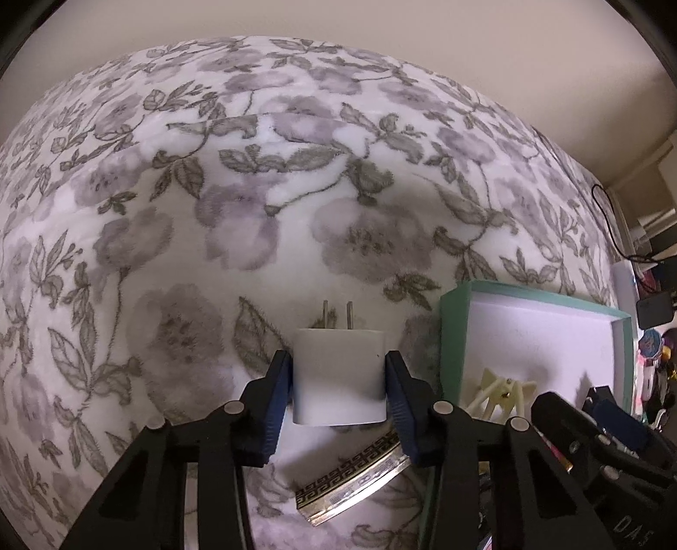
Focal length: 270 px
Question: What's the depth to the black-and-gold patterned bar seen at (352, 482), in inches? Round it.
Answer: 4 inches

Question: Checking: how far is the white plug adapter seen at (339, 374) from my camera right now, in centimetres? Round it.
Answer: 11 centimetres

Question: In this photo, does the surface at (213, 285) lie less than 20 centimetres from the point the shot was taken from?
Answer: yes

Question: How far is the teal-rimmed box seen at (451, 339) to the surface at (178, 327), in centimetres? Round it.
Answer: 15 centimetres

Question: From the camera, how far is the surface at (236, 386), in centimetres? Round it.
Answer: 12 centimetres

